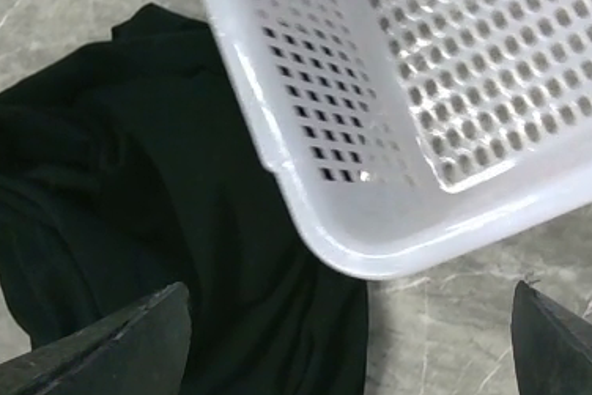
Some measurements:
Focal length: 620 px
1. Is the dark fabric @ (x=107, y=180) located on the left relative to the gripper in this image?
yes
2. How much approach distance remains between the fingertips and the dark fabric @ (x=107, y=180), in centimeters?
13.4
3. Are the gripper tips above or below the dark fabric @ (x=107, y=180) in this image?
below
